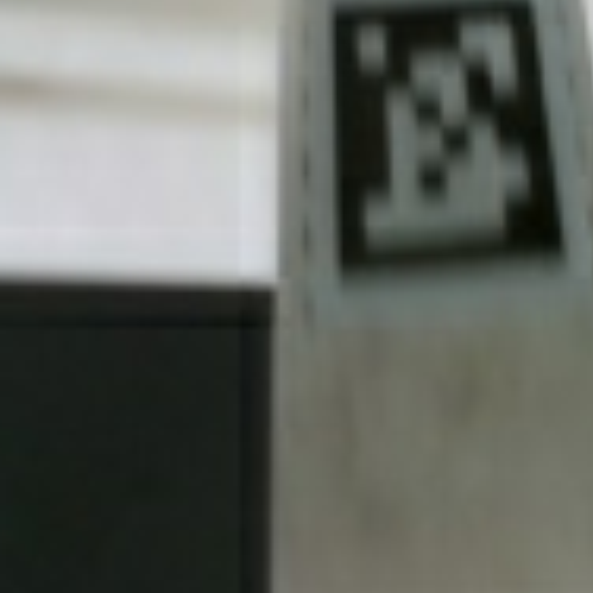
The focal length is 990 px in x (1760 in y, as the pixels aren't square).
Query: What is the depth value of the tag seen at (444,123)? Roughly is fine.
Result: The camera is 94 mm from the tag seen at (444,123).
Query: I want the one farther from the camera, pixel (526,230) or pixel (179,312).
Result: My answer is pixel (179,312).
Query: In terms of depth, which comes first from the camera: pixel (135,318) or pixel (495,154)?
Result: Pixel (495,154) is nearer.
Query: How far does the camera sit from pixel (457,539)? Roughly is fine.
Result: I'd say 79 mm.
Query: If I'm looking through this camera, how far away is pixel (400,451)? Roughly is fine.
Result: 82 mm from the camera.
